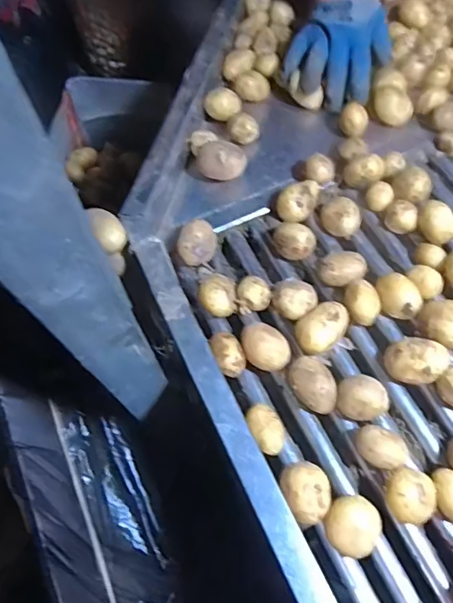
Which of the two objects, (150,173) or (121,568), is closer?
(121,568)

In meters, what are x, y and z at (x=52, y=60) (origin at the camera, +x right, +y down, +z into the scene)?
(-0.563, -0.781, 1.619)

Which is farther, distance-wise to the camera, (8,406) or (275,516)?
(8,406)

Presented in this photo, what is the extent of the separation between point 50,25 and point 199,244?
1389 millimetres

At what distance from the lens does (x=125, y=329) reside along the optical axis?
1.108ft

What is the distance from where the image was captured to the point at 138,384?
0.444 meters

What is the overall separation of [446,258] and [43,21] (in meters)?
1.502

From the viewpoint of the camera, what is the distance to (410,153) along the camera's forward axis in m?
0.616

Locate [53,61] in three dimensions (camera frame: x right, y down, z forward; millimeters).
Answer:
(-560, -781, 1624)

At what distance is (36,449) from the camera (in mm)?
451

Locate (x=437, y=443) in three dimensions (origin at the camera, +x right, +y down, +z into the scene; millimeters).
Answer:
(192, 129, 453)

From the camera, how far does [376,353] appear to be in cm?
49.6

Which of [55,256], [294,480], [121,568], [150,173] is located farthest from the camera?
[150,173]

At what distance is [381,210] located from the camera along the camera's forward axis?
0.565 m

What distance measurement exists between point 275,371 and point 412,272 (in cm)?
17.5

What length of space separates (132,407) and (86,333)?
18.0 centimetres

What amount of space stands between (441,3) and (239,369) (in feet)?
2.049

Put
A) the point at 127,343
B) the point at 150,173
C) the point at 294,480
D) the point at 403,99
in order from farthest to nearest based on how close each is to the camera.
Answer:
the point at 403,99, the point at 150,173, the point at 294,480, the point at 127,343

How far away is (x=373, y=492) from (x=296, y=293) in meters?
0.195

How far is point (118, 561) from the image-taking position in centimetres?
48.0

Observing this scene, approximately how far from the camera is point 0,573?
610mm

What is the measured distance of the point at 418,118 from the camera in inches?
24.66
